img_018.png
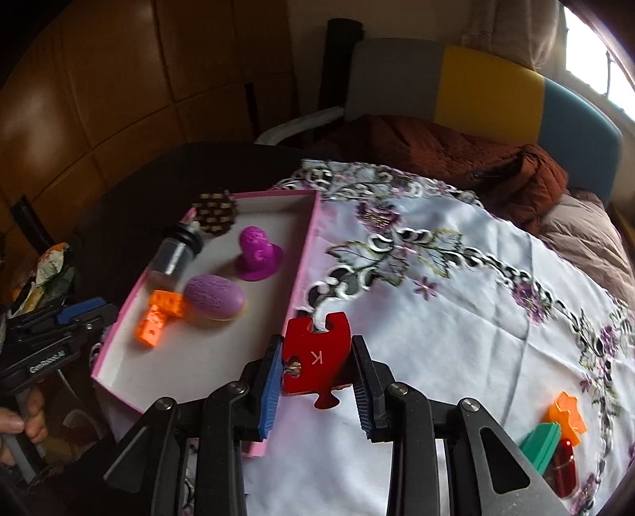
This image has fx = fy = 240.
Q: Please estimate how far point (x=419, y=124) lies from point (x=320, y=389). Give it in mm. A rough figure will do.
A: 808
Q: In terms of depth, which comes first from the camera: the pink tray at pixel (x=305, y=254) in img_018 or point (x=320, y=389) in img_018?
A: point (x=320, y=389) in img_018
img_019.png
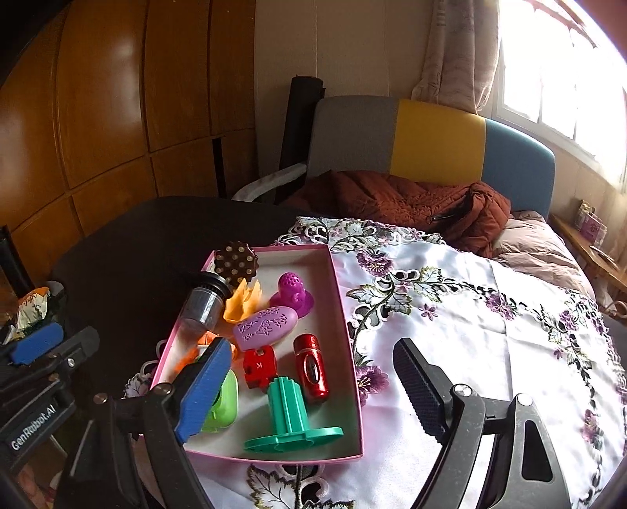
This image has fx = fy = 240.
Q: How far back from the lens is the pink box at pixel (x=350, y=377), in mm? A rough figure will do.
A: 205
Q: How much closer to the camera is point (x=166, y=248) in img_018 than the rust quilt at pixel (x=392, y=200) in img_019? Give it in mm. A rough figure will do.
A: 466
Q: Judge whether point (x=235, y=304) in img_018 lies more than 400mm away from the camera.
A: No
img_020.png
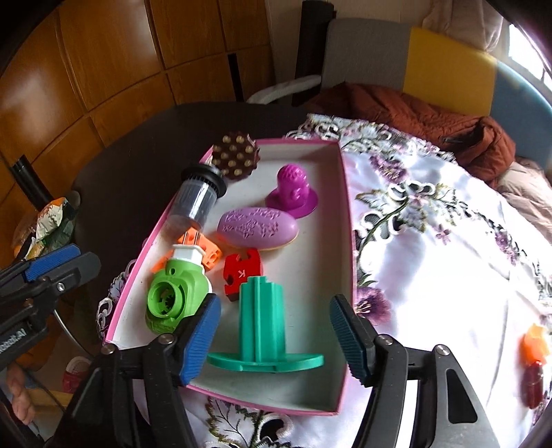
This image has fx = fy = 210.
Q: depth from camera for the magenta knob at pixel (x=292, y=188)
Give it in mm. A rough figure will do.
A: 206
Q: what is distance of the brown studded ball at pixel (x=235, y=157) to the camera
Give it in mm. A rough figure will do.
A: 248
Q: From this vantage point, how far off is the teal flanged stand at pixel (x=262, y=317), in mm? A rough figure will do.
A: 120
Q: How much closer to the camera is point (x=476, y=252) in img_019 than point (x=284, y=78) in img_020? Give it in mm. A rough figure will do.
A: 556
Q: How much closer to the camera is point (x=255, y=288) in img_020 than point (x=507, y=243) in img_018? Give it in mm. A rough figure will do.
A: 145
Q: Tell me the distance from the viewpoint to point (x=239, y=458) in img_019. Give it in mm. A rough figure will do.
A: 153
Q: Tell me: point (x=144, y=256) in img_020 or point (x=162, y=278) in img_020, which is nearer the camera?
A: point (x=162, y=278) in img_020
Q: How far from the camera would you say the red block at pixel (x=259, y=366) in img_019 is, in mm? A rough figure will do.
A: 217
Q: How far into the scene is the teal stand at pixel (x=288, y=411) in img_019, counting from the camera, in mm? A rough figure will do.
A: 161
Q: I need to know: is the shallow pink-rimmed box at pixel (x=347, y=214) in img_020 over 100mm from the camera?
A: Yes
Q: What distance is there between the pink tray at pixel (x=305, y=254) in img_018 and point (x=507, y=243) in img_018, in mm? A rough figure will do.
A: 289
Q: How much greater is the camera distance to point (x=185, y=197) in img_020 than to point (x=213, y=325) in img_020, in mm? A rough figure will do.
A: 98
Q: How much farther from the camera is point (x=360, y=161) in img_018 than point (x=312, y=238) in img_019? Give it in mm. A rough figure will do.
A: 169
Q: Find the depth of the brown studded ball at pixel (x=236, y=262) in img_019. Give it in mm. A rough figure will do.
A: 322
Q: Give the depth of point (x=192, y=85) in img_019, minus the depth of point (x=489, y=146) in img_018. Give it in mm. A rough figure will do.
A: 279
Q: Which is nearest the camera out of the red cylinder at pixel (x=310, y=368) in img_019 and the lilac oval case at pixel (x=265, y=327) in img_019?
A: red cylinder
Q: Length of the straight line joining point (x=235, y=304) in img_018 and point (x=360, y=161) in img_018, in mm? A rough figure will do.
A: 558
